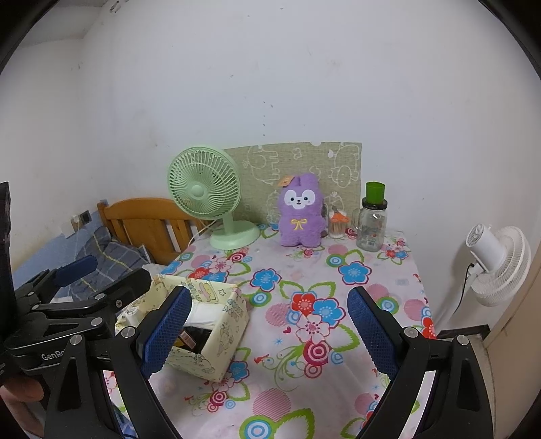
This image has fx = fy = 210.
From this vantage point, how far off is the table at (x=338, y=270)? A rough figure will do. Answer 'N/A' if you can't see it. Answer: around 49 cm
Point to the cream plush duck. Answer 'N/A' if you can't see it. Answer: N/A
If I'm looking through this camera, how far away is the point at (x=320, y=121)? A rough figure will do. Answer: around 54 cm
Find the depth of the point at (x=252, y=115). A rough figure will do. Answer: around 59 cm
